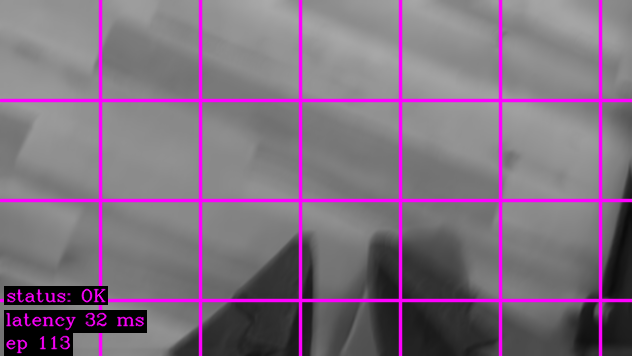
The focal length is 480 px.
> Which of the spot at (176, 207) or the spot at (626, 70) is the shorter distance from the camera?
Weighing the spot at (176, 207) against the spot at (626, 70) for camera distance, the nearer is the spot at (176, 207).
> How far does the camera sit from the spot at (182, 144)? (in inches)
The distance from the camera to the spot at (182, 144) is 12.2 inches.
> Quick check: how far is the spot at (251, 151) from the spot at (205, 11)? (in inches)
distance from the spot at (251, 151) to the spot at (205, 11) is roughly 4.0 inches
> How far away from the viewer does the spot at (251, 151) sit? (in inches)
From the lens, the spot at (251, 151) is about 12.4 inches away.
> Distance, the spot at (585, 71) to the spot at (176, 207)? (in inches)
From the spot at (585, 71) to the spot at (176, 207) it is 12.3 inches.
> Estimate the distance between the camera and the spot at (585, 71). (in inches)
Looking through the camera, the spot at (585, 71) is about 14.3 inches away.
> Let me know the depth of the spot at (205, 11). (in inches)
The scene depth at the spot at (205, 11) is 12.7 inches.
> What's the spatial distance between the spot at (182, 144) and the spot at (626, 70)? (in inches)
The segment joining the spot at (182, 144) and the spot at (626, 70) has a length of 13.1 inches.
